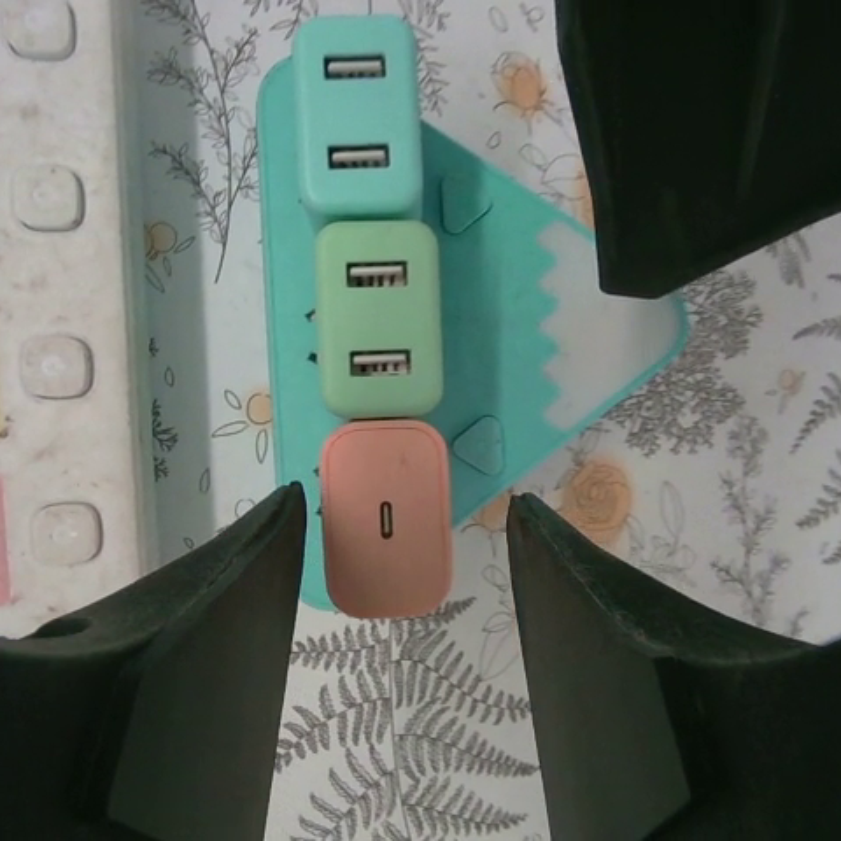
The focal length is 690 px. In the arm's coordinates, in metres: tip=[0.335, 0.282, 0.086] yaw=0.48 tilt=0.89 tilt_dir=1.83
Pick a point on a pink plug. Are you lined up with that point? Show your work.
Pink plug: at (388, 519)
Where the gripper would land if lowered straight down: (405, 506)
Offset right in the image ≈ -0.005 m
Offset up in the image ≈ -0.002 m
Image right, in the arm's axes = (cos(yaw), sin(yaw)) = (cos(0.48), sin(0.48)) = (0.887, 0.462)
Image up, in the arm's axes = (-sin(yaw), cos(yaw)) = (-0.462, 0.887)
Move = offset right × image right + offset up × image up = -0.005 × (0.887, 0.462) + (-0.002) × (-0.462, 0.887) = (-0.004, -0.004) m
Target = tip + move = (0.335, 0.282) + (-0.004, -0.004) = (0.331, 0.278) m
Length of the move = √((-0.004)² + (-0.004)²) = 0.006 m
Lined up (within 0.02 m)? 0.006 < 0.02, so yes
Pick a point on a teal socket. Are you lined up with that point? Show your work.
Teal socket: at (507, 316)
Where the gripper would land if lowered straight down: (405, 506)
Offset right in the image ≈ 0.037 m
Offset up in the image ≈ 0.047 m
Image right, in the arm's axes = (cos(yaw), sin(yaw)) = (cos(0.48), sin(0.48)) = (0.887, 0.462)
Image up, in the arm's axes = (-sin(yaw), cos(yaw)) = (-0.462, 0.887)
Move = offset right × image right + offset up × image up = 0.037 × (0.887, 0.462) + 0.047 × (-0.462, 0.887) = (0.011, 0.059) m
Target = tip + move = (0.335, 0.282) + (0.011, 0.059) = (0.346, 0.341) m
Length of the move = √(0.011² + 0.059²) = 0.060 m
Lined up (within 0.02 m)? 0.060 ≥ 0.02, so no
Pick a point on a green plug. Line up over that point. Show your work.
Green plug: at (379, 319)
Where the gripper would land if lowered straight down: (405, 506)
Offset right in the image ≈ -0.007 m
Offset up in the image ≈ 0.040 m
Image right, in the arm's axes = (cos(yaw), sin(yaw)) = (cos(0.48), sin(0.48)) = (0.887, 0.462)
Image up, in the arm's axes = (-sin(yaw), cos(yaw)) = (-0.462, 0.887)
Move = offset right × image right + offset up × image up = -0.007 × (0.887, 0.462) + 0.040 × (-0.462, 0.887) = (-0.025, 0.032) m
Target = tip + move = (0.335, 0.282) + (-0.025, 0.032) = (0.310, 0.314) m
Length of the move = √((-0.025)² + 0.032²) = 0.041 m
Lined up before the move (within 0.02 m)? 0.041 ≥ 0.02, so no
